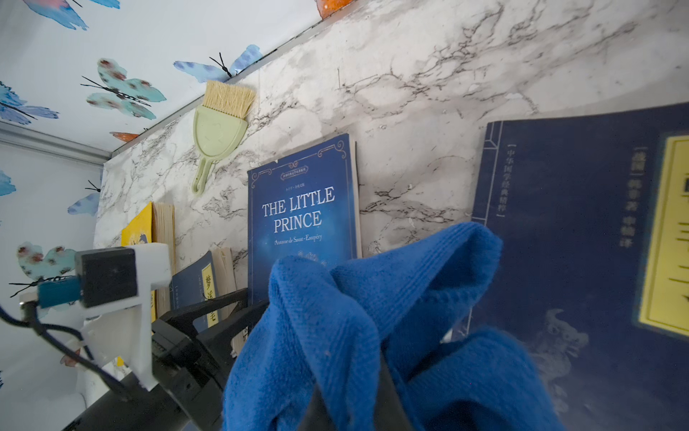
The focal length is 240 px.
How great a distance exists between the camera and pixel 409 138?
21.7 centimetres

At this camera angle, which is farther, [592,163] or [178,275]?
[178,275]

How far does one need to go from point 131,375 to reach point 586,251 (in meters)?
0.30

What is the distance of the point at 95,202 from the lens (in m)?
0.59

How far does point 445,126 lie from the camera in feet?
0.67

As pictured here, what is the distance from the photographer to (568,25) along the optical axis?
0.17 meters

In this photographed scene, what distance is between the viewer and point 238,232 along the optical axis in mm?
312

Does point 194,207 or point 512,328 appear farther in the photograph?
point 194,207

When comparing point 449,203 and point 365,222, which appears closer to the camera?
point 449,203

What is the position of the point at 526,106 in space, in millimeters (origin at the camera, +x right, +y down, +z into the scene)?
(133, -74, 177)

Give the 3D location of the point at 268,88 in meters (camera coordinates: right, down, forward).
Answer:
(-0.103, -0.157, 0.321)

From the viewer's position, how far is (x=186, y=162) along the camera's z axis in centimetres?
39.4

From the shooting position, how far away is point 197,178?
0.36m

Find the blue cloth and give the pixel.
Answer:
(372, 299)

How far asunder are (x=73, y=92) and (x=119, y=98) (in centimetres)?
6.4

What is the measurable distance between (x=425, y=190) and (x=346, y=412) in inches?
6.73

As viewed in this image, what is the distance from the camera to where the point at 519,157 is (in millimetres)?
166

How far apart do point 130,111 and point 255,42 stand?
1.032ft
